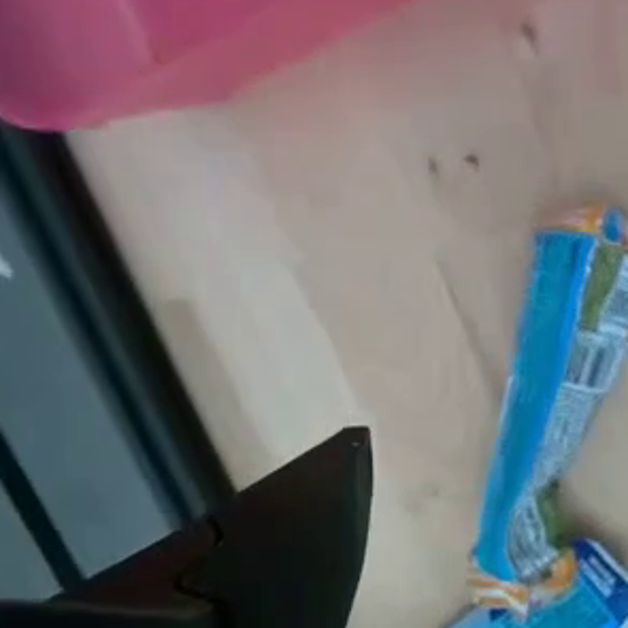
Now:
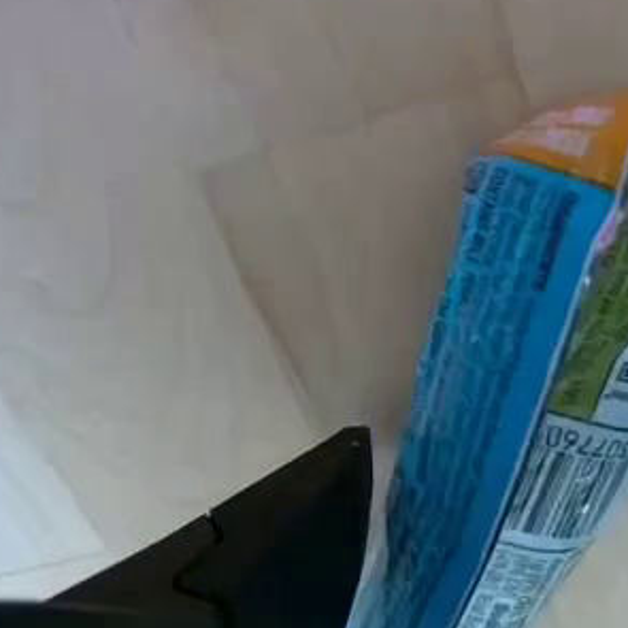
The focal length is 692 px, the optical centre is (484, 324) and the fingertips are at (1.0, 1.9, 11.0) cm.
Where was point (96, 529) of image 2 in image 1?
[359, 405]
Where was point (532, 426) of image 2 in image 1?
[572, 334]
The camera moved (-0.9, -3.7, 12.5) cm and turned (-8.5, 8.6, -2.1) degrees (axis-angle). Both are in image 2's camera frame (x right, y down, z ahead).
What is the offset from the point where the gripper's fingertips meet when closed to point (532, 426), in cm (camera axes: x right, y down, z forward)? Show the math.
Match in image 1: (572, 334)
Lens distortion: small
Corrected for the turn = (572, 334) rotated by (8.5, -8.6, 2.1) degrees = (469, 232)
Parallax in y = 232 - 426 = -194 px
Pixels from centre = 232 - 324 = -92 px
Depth = (focal length * move down - pixels from centre * move ahead) / parallax = (692 * (-3.7) - (-92) * 12.5) / (-194) = (-2560.4 - (-1150)) / (-194) = -1410.4 / (-194) = 7.3 cm
Right of the camera = (x - centre x) * depth / focal length = (532 - 484) * 7.3 / 692 = 0.5 cm
Down from the camera = (y - centre y) * depth / focal length = (426 - 324) * 7.3 / 692 = 1.1 cm
Offset = (right, down, depth) - fingertips = (0.5, 1.1, 7.3) - (1.0, 1.9, 11.0) = (-0.5, -0.8, -3.7) cm
Between the fingers? no
